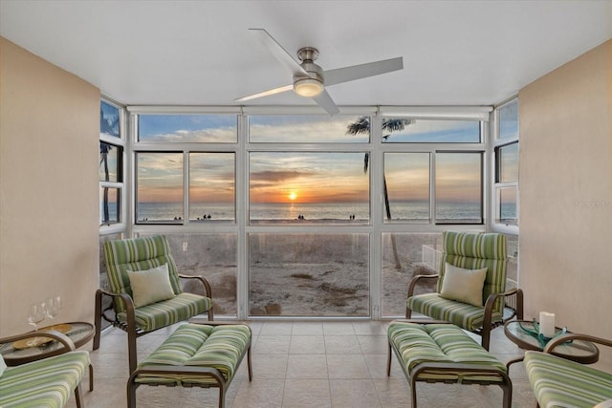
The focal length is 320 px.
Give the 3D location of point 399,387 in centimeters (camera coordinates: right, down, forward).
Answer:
(72, 142, 252)

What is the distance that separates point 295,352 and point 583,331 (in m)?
2.39

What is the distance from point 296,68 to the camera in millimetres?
2035

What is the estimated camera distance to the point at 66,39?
233 centimetres

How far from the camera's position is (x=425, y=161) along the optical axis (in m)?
4.05

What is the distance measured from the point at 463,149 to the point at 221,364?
3.60m

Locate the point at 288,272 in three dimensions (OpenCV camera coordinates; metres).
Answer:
(-0.22, 0.87, 4.11)

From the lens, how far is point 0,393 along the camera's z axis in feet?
5.48

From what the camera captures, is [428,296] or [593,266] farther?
[428,296]

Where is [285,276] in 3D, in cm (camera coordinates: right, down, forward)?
(-26, 92, 411)

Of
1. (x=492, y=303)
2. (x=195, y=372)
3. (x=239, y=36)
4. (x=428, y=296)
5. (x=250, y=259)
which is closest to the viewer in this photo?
(x=195, y=372)

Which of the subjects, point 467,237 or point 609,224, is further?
point 467,237

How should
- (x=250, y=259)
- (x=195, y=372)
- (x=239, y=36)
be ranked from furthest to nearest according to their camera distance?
(x=250, y=259) → (x=239, y=36) → (x=195, y=372)

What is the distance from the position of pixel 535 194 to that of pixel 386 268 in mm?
1753

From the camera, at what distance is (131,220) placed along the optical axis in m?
4.01

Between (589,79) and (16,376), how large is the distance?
4336 mm

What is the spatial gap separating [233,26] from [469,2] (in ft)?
4.78

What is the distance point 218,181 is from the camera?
407 centimetres

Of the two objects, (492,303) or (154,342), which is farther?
(154,342)

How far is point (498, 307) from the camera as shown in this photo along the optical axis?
116 inches

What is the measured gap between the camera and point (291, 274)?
4.12m

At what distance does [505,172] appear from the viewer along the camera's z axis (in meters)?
3.83

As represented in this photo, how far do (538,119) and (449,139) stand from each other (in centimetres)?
102
